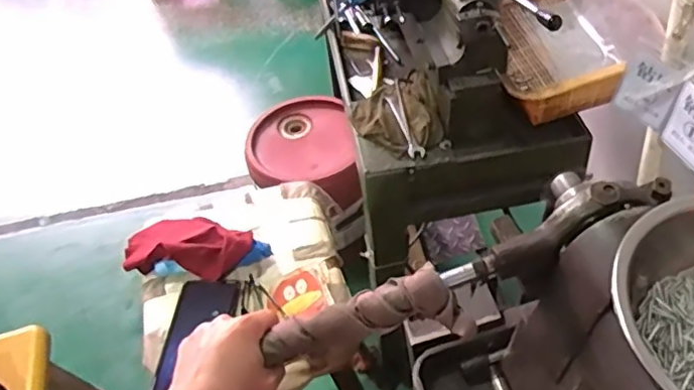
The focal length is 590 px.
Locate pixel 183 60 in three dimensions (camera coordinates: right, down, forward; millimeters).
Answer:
(-723, -609, 2707)

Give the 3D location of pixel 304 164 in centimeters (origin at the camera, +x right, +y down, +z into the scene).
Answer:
(-9.8, -7.5, 143.2)

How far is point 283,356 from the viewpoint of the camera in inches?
19.82

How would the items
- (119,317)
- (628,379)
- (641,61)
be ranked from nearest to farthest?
(628,379) < (641,61) < (119,317)

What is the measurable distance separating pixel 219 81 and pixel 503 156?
72.57 inches

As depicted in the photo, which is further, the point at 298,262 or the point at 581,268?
the point at 298,262

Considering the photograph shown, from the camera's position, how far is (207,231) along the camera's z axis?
824 mm

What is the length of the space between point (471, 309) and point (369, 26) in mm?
680

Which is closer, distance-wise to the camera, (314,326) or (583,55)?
(314,326)

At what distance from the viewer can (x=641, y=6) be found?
912mm

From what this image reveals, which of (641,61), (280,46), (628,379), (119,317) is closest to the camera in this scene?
(628,379)

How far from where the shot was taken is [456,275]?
517 mm

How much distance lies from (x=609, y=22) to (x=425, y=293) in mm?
748

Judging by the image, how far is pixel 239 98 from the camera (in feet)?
7.79

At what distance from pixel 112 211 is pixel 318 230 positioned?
4.101 feet

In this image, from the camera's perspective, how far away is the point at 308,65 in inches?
89.39

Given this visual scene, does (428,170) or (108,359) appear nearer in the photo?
(428,170)

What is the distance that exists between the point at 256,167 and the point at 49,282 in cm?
72.0

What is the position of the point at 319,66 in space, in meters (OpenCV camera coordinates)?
(-0.099, -0.496, 2.239)

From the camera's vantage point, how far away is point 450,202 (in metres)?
0.94

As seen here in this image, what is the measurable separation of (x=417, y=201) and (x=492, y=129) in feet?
0.55

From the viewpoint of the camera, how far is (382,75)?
1101 mm

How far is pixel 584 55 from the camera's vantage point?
3.272ft
